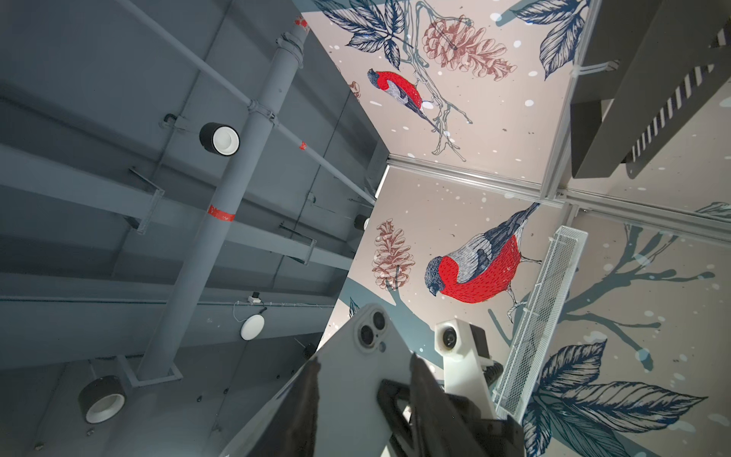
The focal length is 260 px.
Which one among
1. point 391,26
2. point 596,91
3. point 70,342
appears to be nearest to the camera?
point 596,91

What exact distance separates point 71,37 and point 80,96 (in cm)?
30.7

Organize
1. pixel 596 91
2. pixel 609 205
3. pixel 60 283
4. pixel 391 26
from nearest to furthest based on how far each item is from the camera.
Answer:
pixel 596 91 < pixel 391 26 < pixel 609 205 < pixel 60 283

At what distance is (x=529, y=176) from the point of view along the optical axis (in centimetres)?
71.7

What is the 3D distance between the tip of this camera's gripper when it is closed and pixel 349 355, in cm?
9.9

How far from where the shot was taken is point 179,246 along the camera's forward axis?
2251mm

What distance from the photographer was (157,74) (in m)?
1.876

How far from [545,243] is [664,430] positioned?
1.362 ft

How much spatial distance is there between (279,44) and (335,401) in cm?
209.2

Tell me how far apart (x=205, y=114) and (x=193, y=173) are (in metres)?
0.484

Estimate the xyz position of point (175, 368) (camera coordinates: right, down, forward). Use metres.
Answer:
(-1.290, 0.911, 1.758)

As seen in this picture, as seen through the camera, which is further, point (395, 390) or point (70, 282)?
point (70, 282)

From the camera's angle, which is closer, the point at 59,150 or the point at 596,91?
the point at 596,91

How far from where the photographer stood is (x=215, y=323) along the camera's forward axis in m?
2.162

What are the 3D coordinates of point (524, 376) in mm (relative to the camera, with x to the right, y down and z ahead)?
(393, 344, 627)

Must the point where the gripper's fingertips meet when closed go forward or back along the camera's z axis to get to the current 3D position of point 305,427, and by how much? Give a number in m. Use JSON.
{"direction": "back", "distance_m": 0.017}

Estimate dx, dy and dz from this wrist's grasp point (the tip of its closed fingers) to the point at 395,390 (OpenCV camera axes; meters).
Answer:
(0.023, 0.066, 0.099)

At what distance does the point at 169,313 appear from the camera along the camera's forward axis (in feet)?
5.274

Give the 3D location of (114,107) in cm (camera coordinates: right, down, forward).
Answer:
(-170.5, -74.8, 175.0)

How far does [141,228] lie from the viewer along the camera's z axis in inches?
61.66

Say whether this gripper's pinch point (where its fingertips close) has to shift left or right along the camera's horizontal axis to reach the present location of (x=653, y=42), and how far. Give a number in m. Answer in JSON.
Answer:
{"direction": "right", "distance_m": 0.191}

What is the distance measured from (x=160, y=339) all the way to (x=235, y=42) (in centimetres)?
218.7

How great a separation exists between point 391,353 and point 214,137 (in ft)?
5.285

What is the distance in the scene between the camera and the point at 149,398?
1.594 meters

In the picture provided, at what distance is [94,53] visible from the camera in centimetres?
162.2

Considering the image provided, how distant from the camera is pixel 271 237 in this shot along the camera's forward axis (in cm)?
242.7

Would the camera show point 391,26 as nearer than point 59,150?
Yes
